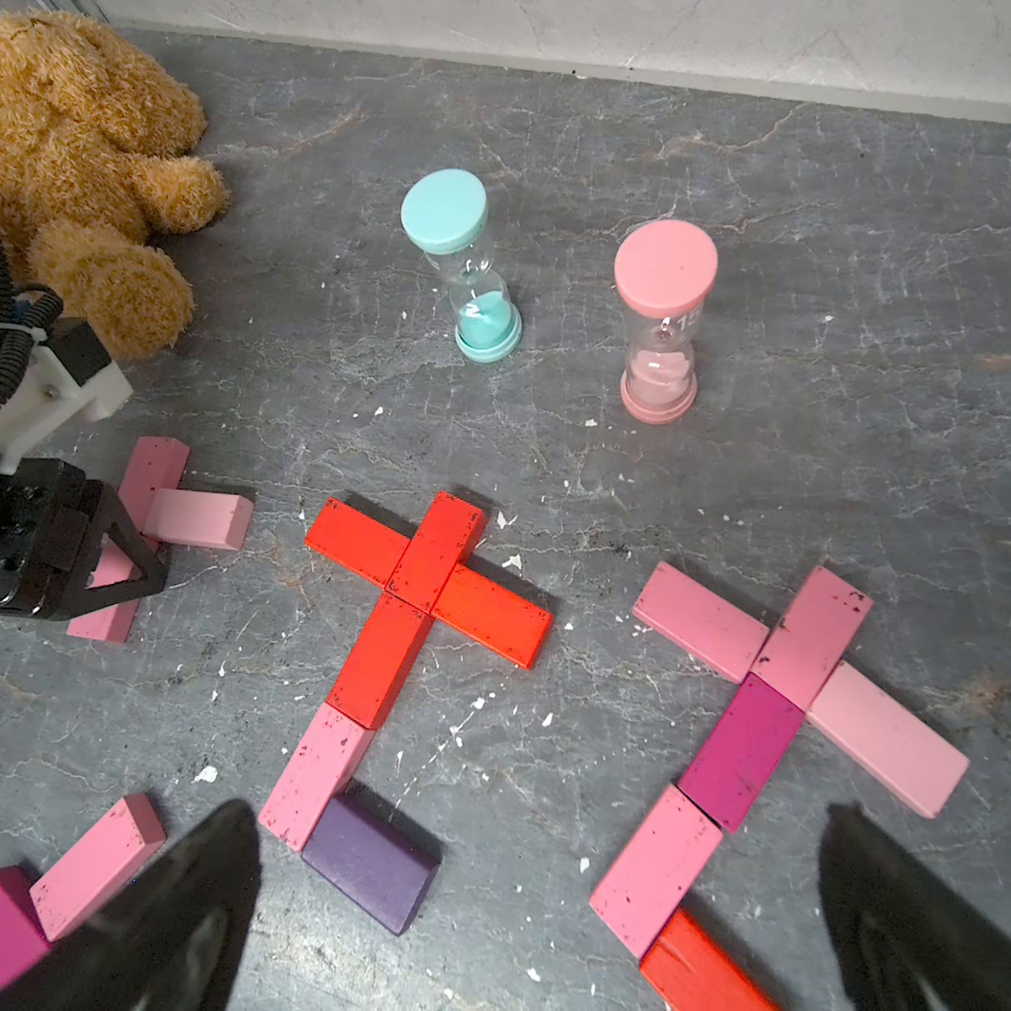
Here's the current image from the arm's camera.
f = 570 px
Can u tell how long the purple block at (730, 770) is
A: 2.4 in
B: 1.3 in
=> A: 2.4 in
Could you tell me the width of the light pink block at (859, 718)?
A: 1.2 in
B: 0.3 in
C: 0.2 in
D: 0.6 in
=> A: 1.2 in
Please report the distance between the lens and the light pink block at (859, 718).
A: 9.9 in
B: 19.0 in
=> A: 9.9 in
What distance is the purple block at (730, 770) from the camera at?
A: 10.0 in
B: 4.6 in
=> A: 10.0 in
